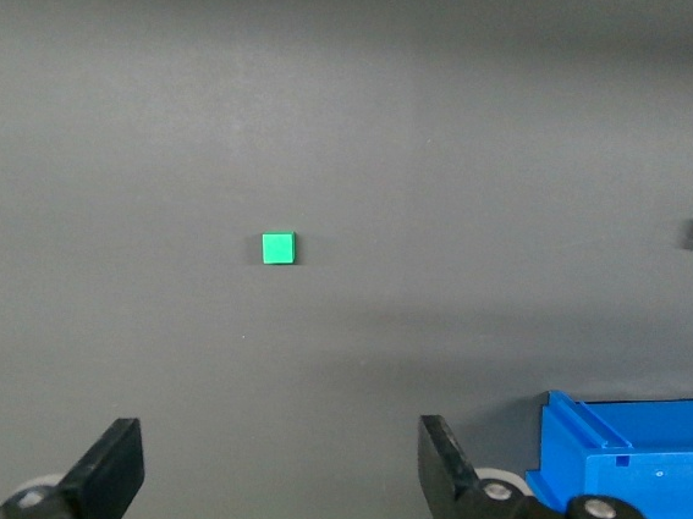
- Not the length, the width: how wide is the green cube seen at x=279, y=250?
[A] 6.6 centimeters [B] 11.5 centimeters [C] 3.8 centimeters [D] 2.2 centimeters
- C
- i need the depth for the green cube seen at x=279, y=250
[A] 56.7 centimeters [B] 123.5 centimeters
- A
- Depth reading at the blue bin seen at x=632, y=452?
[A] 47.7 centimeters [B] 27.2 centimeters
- A
